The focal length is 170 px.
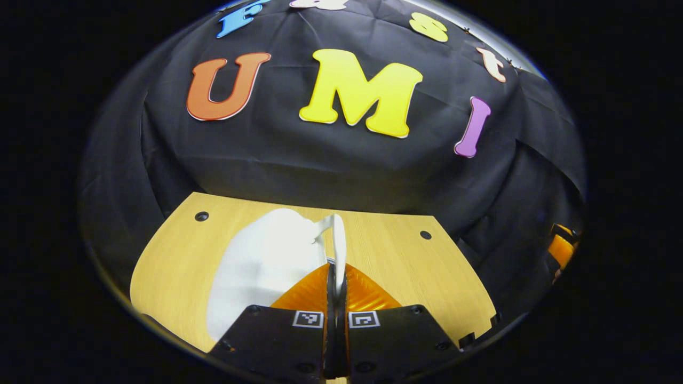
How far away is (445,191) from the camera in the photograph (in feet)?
2.021

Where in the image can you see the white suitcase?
[261, 266]

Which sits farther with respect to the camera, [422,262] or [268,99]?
[422,262]

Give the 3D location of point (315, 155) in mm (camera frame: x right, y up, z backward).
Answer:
(-77, 132, -495)

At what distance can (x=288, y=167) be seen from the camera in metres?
0.508

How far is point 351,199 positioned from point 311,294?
522 mm

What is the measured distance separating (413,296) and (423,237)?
0.294 meters

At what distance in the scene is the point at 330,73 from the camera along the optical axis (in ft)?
1.175

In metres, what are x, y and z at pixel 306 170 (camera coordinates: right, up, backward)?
(-0.108, 0.084, -0.521)

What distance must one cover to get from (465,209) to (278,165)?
0.873 metres

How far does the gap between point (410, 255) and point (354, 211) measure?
28.1 centimetres

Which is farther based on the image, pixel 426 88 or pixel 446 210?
pixel 446 210

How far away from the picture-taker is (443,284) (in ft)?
1.254

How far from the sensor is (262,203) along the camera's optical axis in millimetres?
567

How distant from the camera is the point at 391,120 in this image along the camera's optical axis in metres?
0.451

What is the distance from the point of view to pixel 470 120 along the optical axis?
0.443m

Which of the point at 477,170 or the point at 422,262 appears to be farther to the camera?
the point at 477,170

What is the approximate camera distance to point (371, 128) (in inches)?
18.22
